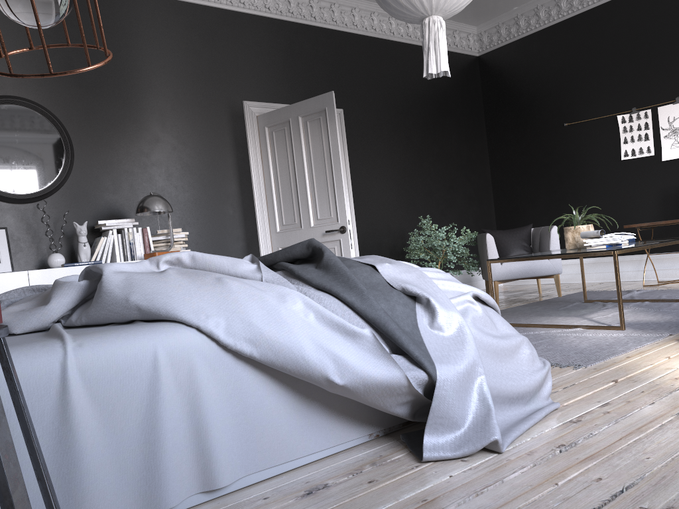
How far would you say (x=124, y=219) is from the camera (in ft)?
17.2

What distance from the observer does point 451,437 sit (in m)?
2.04

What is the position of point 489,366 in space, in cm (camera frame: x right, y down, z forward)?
(59, 39, 231)

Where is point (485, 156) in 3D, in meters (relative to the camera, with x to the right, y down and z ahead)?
(2.23, -1.68, 8.96)

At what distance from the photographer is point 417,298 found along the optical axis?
2326 millimetres

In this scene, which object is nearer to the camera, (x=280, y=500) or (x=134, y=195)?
(x=280, y=500)

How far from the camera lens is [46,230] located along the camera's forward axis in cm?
482

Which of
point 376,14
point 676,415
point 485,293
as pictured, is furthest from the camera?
point 376,14

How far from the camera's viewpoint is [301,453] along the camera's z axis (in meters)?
2.09

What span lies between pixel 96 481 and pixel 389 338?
1031mm

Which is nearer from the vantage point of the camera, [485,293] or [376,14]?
[485,293]

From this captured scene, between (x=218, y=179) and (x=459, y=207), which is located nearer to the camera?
(x=218, y=179)

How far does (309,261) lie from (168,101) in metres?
4.07

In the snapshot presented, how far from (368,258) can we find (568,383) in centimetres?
115

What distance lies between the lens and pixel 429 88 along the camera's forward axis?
827 centimetres

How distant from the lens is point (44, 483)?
48.8 inches

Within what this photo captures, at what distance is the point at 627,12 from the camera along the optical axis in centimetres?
719

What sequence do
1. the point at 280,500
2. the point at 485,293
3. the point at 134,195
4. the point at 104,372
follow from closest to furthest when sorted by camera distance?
the point at 104,372
the point at 280,500
the point at 485,293
the point at 134,195

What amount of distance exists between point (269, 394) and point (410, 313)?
2.04 feet

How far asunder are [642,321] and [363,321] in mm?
3030

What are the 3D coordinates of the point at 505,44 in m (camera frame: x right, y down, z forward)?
(2.42, -3.23, 8.56)

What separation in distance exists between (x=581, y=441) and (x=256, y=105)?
5348mm

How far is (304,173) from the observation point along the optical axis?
20.2ft
